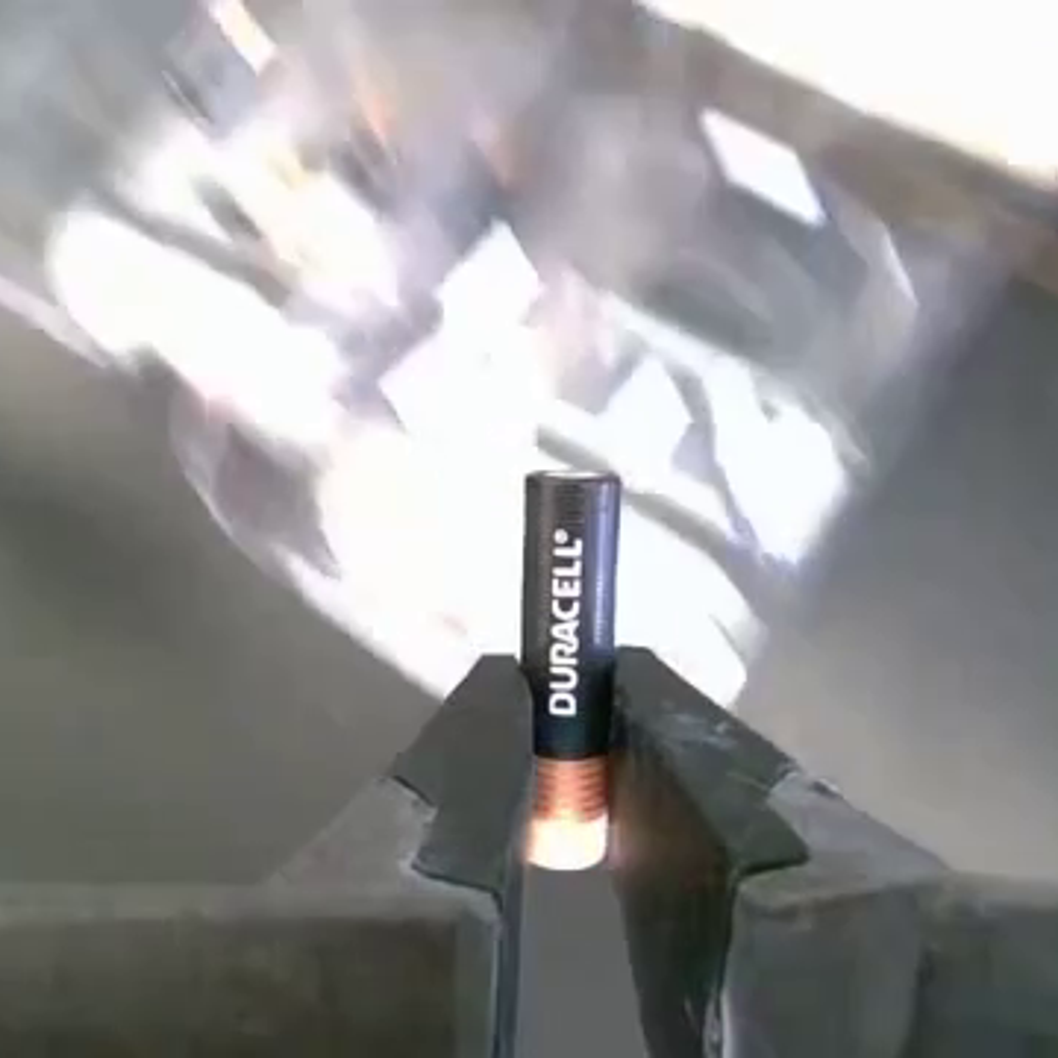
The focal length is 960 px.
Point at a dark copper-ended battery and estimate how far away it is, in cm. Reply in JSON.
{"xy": [562, 674], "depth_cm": 10.2}
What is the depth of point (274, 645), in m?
0.371
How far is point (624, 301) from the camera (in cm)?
38.4
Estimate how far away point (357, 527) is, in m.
0.375
